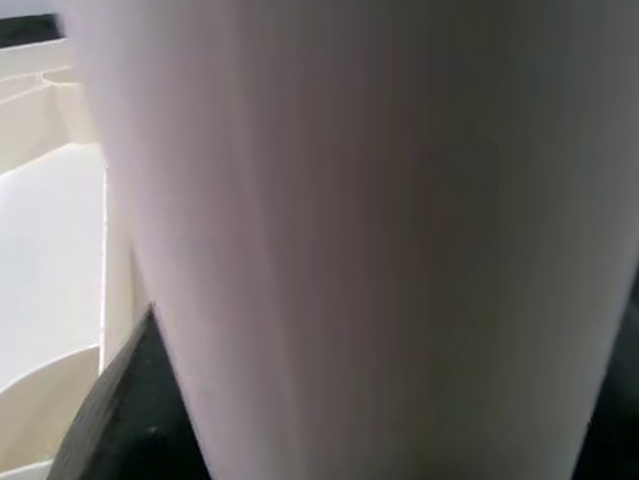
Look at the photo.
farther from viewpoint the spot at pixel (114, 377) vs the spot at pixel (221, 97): The spot at pixel (114, 377).
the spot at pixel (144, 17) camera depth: 0.04 meters.
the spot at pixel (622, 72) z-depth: 0.04 meters.
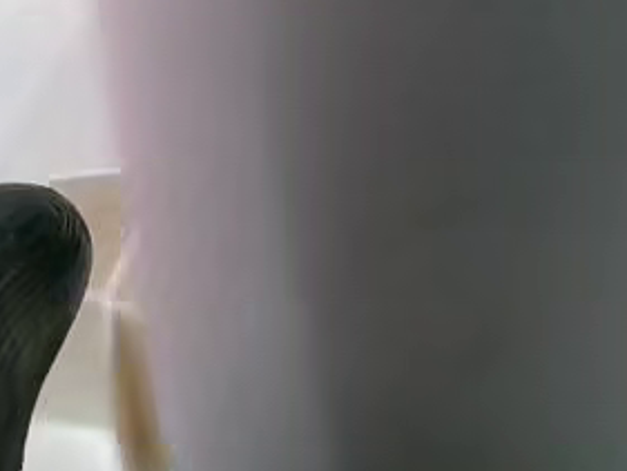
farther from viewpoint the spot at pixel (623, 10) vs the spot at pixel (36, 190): The spot at pixel (36, 190).
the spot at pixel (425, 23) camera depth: 0.04 meters.
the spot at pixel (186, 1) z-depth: 0.04 meters.
